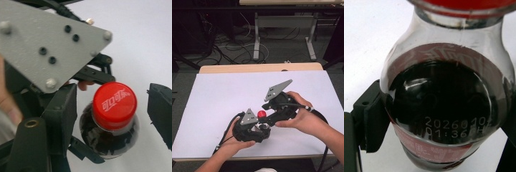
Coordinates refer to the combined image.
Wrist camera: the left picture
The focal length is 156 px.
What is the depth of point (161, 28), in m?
0.406
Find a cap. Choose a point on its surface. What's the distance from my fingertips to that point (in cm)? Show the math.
Where the fingertips would meet: at (111, 95), depth ≈ 11.2 cm
Cap: at (113, 100), depth ≈ 8.9 cm
Ahead = object depth - fingertip depth = 8.9 - 11.2 = -2.3 cm
Right of the fingertips ≈ 0.0 cm
Down from the fingertips ≈ 0.2 cm
Distance = √(ahead² + right² + down²) = √((-2.3)² + 0.0² + 0.2²) = 2.3 cm
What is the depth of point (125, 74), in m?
0.348
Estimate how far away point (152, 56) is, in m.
0.368
